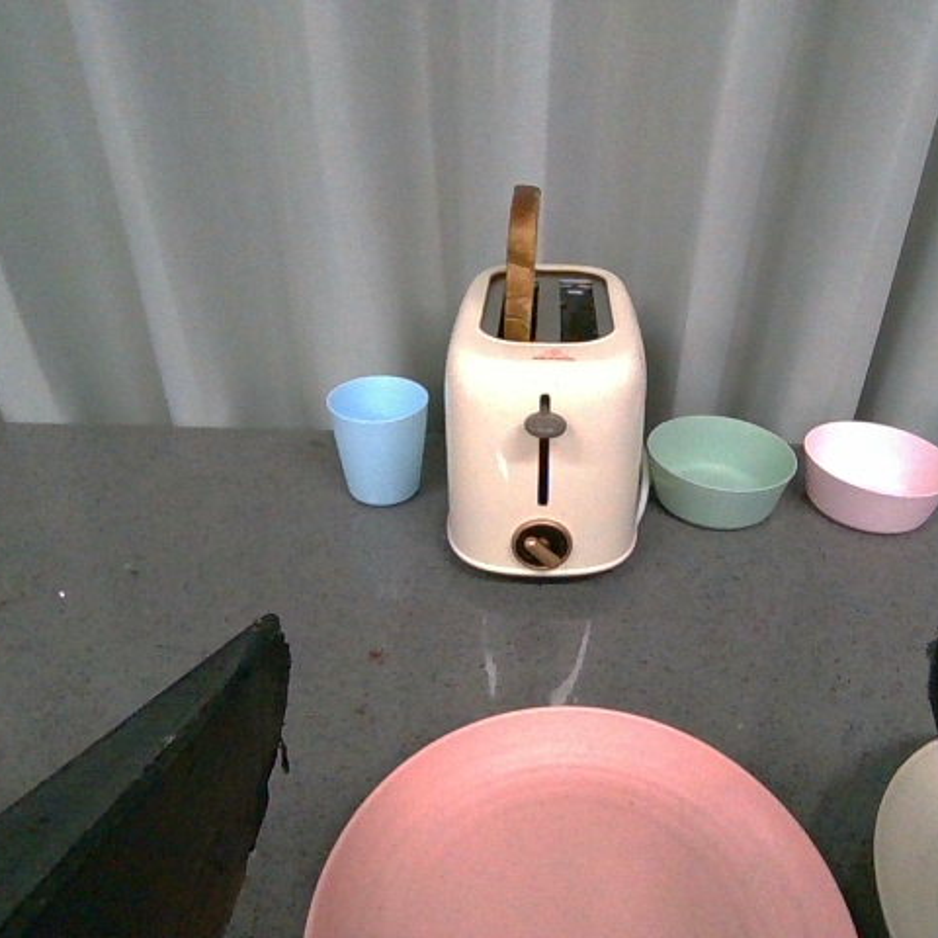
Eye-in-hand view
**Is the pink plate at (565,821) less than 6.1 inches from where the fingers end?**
No.

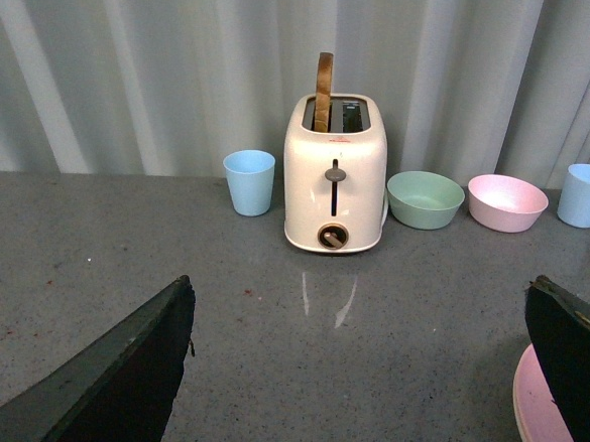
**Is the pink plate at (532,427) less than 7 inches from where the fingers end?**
No.

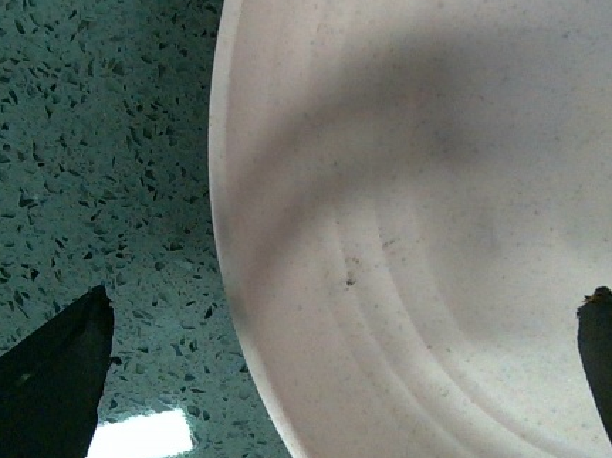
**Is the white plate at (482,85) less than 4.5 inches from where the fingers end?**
Yes.

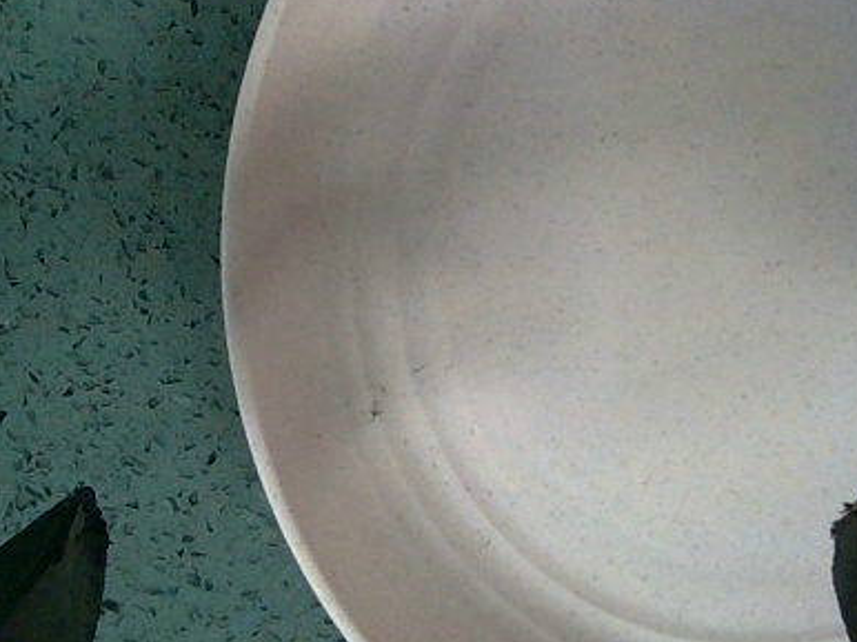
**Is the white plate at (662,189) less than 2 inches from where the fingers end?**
No.

